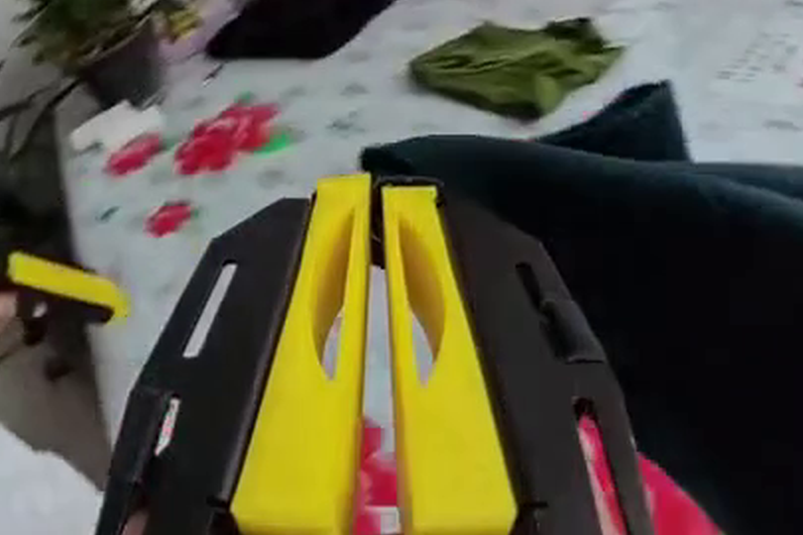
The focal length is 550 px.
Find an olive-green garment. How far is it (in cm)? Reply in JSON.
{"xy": [504, 72], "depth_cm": 78.2}
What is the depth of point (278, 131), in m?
0.887
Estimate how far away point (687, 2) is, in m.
0.815
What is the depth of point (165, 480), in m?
0.062
